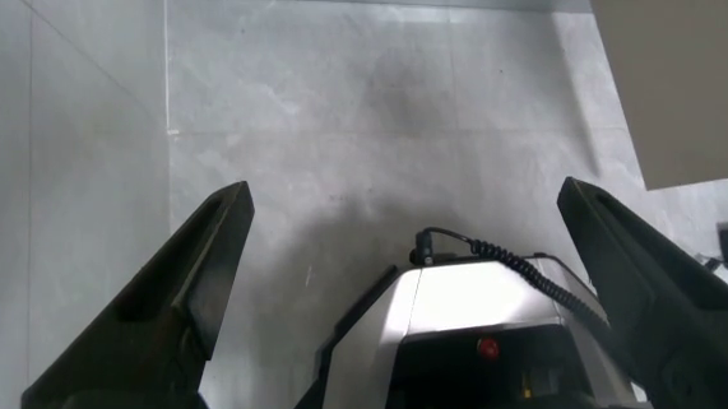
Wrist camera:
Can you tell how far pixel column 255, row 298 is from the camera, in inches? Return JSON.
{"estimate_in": 30.6}
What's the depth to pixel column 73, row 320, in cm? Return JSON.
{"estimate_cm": 44.4}
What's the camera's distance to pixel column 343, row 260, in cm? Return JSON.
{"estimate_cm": 80.8}
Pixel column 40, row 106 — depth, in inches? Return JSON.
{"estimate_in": 15.9}
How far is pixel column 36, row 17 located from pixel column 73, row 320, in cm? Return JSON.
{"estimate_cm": 30.2}
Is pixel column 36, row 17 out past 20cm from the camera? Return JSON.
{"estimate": true}
